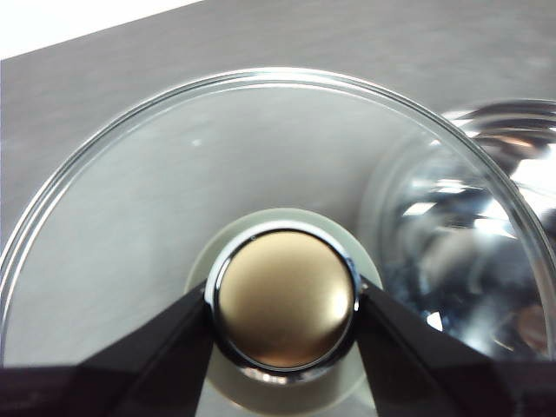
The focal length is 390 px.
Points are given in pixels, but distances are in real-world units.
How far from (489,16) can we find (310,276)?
1.846 feet

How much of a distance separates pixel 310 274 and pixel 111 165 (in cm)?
43.9

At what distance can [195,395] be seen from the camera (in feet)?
0.347

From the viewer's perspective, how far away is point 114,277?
0.417m

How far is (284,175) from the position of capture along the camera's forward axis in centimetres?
45.4

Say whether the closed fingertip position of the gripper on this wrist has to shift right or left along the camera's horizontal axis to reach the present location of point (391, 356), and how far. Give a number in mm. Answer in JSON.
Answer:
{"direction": "right", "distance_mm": 25}

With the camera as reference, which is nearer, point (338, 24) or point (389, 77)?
point (389, 77)

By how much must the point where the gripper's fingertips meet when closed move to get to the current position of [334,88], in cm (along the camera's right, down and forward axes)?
(2.4, -8.5, 5.7)

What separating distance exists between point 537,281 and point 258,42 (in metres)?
0.494

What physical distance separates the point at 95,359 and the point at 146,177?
16.28 inches

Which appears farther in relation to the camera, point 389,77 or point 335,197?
point 389,77

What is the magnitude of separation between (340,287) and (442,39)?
511mm

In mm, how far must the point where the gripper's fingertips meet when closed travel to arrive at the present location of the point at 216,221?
313

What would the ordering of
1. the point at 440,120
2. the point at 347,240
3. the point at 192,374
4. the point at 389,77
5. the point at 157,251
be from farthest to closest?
the point at 389,77 → the point at 157,251 → the point at 440,120 → the point at 347,240 → the point at 192,374

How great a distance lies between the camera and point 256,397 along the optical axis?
0.376 ft

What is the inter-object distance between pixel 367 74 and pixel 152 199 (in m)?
0.308

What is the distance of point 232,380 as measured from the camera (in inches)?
4.59

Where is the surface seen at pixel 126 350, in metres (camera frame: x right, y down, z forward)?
(-0.034, 0.030, 0.084)

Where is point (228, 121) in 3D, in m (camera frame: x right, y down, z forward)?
(-0.070, -0.109, 0.491)

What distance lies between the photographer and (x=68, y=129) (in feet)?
1.694

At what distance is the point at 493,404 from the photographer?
5.7 cm

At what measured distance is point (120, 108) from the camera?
526mm

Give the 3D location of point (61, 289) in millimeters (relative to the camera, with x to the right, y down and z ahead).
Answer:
(-235, 85, 417)

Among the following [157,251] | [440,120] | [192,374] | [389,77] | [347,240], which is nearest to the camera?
[192,374]

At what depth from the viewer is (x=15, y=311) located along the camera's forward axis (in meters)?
0.410

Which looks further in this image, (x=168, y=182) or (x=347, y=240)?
(x=168, y=182)

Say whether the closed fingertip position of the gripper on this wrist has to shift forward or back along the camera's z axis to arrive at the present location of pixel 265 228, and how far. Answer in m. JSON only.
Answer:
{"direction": "back", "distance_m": 0.020}
